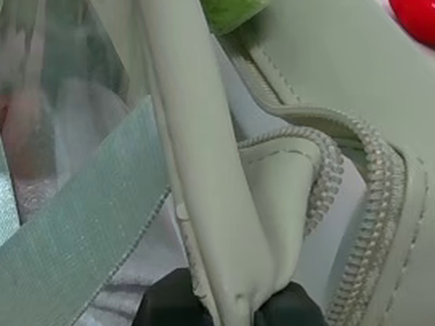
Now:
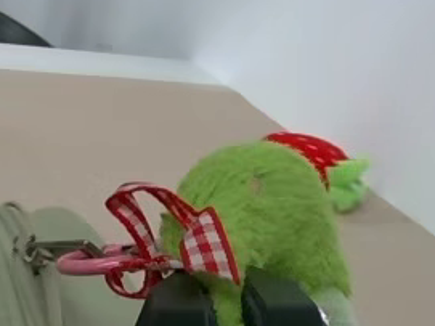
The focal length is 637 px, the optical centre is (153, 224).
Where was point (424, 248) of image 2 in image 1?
out of view
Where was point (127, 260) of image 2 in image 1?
on the gripper
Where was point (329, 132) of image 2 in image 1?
out of view
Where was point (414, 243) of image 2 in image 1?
out of view
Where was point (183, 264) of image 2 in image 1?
on the gripper
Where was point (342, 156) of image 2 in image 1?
out of view
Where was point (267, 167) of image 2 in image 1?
moved
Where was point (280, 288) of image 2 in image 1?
on the gripper
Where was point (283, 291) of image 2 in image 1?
on the gripper
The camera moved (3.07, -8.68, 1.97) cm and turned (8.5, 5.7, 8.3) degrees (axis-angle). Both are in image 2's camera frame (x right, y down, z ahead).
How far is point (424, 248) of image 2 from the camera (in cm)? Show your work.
Same point in image 1: out of view, so can't triangulate
Depth by eye ≈ 63.1 cm
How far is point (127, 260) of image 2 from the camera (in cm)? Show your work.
Same point in image 1: it moves with the camera, so can't triangulate
Depth by eye ≈ 10.8 cm
